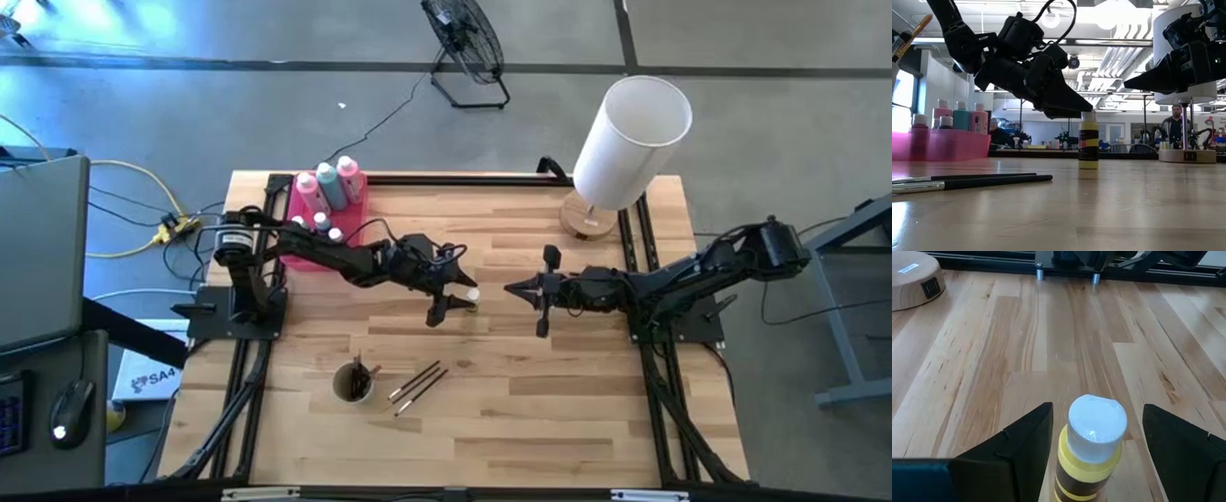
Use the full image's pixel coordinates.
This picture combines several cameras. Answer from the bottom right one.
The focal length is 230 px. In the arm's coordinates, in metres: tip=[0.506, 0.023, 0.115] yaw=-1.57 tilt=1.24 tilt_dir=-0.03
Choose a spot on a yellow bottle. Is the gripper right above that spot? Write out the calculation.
Yellow bottle: at (1087, 453)
Going straight down, the gripper lands at: (1100, 417)
Offset right in the image ~ -0.006 m
Offset up in the image ~ -0.014 m
Image right, in the arm's axes = (cos(yaw), sin(yaw)) = (cos(-1.57), sin(-1.57)) = (0.001, -1.000)
Image up, in the arm's axes = (-sin(yaw), cos(yaw)) = (1.000, 0.001)
Move = offset right * image right + offset up * image up = -0.006 * (0.001, -1.000) + (-0.014) * (1.000, 0.001) = (-0.014, 0.006) m
Goal = tip + move = (0.506, 0.023) + (-0.014, 0.006) = (0.492, 0.029) m
Distance to move = sqrt((-0.014)**2 + 0.006**2) = 0.015 m
Lined up (within 0.02 m)? 0.015 < 0.02, so yes
